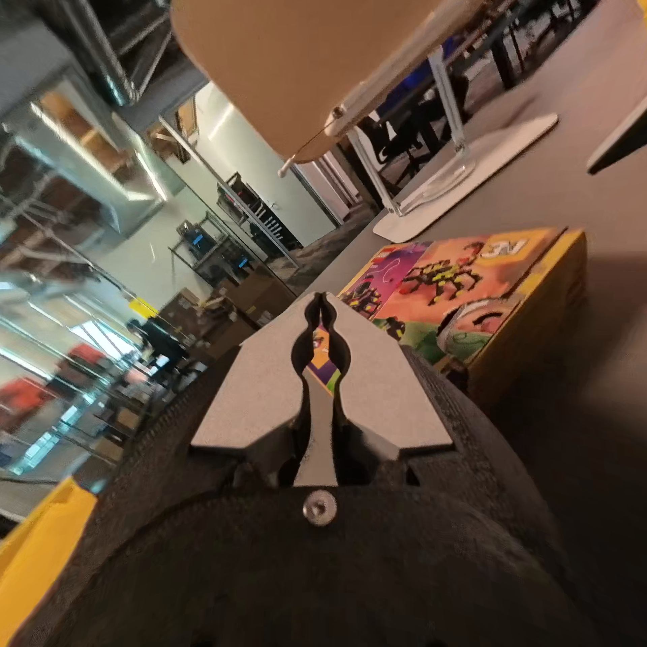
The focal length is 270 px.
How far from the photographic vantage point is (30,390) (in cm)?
295.8

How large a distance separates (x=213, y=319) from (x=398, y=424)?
275.3cm

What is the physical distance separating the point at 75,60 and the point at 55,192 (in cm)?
309.3

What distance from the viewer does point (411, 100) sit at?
76.67 inches

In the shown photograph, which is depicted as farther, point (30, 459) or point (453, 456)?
point (30, 459)

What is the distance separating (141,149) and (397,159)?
3685 mm

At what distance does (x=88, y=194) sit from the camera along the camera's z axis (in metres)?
4.495

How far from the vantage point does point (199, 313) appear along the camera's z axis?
2.664 m

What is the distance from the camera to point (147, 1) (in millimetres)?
2382

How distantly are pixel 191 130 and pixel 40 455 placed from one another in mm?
4819

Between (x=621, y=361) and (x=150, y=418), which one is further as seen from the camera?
(x=150, y=418)

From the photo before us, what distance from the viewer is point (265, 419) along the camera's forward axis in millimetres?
71

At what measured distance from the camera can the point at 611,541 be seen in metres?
0.088

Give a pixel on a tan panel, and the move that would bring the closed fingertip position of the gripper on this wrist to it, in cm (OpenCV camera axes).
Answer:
[280, 70], offset (-5.1, -27.9, 16.3)

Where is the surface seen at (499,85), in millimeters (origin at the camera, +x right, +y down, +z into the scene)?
(2150, -2897, 3308)

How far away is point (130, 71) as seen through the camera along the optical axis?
2.593 m

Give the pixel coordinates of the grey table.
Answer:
(525,196)

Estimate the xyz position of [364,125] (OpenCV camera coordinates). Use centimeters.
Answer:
(41.2, -199.3, 272.8)

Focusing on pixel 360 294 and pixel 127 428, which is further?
pixel 127 428

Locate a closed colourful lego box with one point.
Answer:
[455,297]
